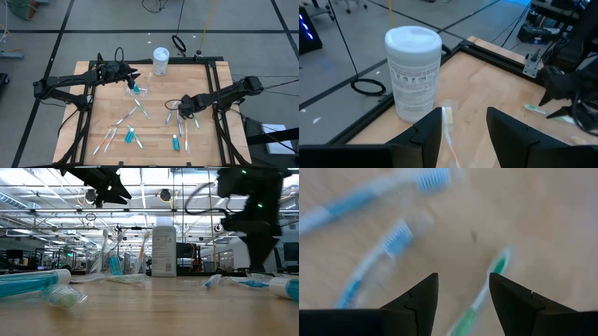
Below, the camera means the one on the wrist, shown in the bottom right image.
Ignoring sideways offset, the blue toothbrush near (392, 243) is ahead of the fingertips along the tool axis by 3.5 centimetres.
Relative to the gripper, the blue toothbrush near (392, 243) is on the left.
